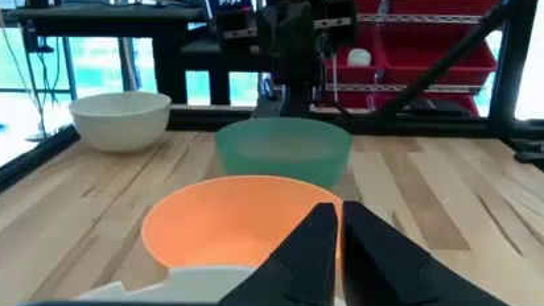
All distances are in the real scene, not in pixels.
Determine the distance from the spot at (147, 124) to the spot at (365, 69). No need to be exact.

approx 83cm

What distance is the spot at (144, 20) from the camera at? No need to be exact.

About 91cm from the camera.

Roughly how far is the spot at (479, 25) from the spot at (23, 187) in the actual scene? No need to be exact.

My estimate is 66cm.

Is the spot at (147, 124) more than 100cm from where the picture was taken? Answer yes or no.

no

